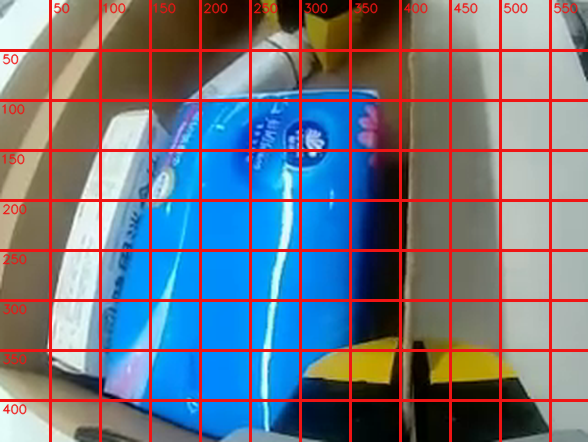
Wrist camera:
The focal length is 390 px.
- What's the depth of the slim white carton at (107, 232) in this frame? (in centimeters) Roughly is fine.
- 14 cm
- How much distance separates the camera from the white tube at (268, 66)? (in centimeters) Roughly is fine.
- 20 cm
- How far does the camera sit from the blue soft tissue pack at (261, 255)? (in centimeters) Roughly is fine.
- 12 cm
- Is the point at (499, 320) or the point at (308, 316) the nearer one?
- the point at (308, 316)
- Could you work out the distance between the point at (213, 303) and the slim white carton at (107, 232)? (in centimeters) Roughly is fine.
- 6 cm
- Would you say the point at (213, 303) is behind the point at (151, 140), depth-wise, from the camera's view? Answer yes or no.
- no
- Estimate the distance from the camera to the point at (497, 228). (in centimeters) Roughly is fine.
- 16 cm
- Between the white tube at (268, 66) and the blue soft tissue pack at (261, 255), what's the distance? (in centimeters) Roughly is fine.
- 12 cm
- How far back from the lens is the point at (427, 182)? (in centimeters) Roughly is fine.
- 18 cm
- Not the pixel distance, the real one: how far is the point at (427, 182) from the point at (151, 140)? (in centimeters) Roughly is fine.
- 13 cm
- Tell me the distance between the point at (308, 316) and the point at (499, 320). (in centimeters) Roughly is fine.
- 9 cm
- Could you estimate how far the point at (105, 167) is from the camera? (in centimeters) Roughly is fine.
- 16 cm
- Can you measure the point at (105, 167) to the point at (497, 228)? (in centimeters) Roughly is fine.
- 18 cm
